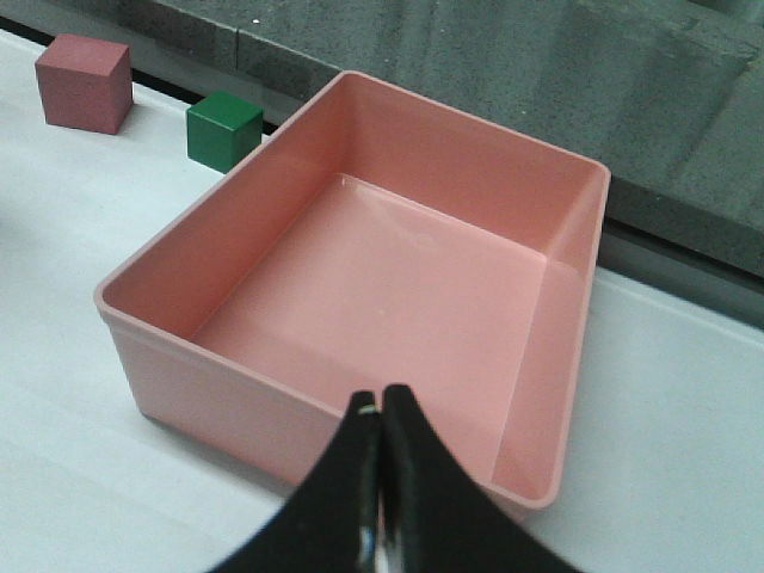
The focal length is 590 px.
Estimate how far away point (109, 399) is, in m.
0.359
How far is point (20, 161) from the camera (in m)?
0.491
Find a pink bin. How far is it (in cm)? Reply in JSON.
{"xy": [407, 241], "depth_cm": 51.9}
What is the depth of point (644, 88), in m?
0.650
